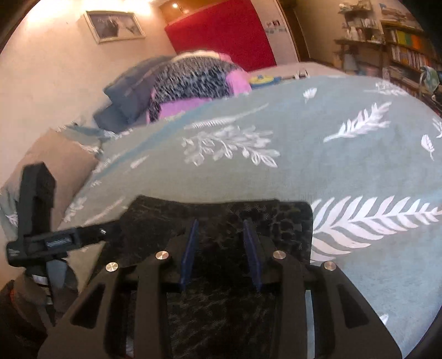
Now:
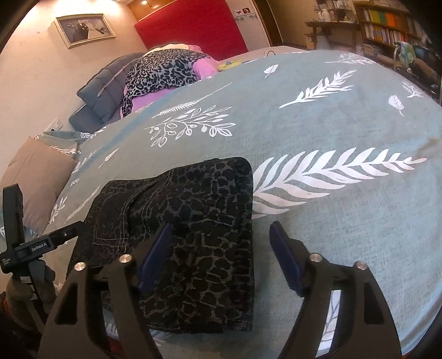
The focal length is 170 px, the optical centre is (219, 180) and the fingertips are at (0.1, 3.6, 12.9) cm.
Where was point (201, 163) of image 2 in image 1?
[260, 203]
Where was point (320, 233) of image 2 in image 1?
[360, 283]
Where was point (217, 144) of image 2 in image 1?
[262, 175]
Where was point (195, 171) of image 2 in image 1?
[252, 210]
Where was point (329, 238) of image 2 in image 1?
[366, 288]
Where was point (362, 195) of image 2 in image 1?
[396, 247]
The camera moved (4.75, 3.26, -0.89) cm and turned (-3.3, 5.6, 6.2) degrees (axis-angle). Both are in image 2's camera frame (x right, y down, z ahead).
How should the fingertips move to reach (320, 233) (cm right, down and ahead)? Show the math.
Match in image 1: (360, 283)
Lens distortion: too large to triangulate
Depth ≈ 12.9 cm
Right of the camera ≈ 9.2 cm
Down from the camera ≈ 4.8 cm
From the fingertips = (right, down, depth) - fingertips = (9.2, 4.8, 12.9) - (0.1, 3.6, 12.9) = (9.1, 1.2, 0.0) cm
Is that point where the fingertips would close? no
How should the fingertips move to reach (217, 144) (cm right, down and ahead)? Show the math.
Match in image 1: (262, 175)
Lens distortion: small
Without the rotation = (262, 175) rotated by (3.3, -5.6, -6.2) degrees = (244, 162)
Parallax in x = 244 - 217 = 27 px
Pixels from centre = 244 - 219 = 25 px
Depth = (focal length * move right - pixels from centre * move ahead) / parallax = (170 * 4.75 - 25 * (-0.89)) / 27 = (807.5 - (-22.25)) / 27 = 829.75 / 27 = 30.7 cm
Right of the camera = (x - centre x) * depth / focal length = (217 - 219) * 30.7 / 170 = -0.4 cm
Down from the camera = (y - centre y) * depth / focal length = (144 - 180) * 30.7 / 170 = -6.5 cm
From the fingertips = (right, down, depth) - fingertips = (-0.4, -6.5, 30.7) - (0.1, 3.6, 12.9) = (-0.5, -10.1, 17.8) cm
Is that point where the fingertips would close? no
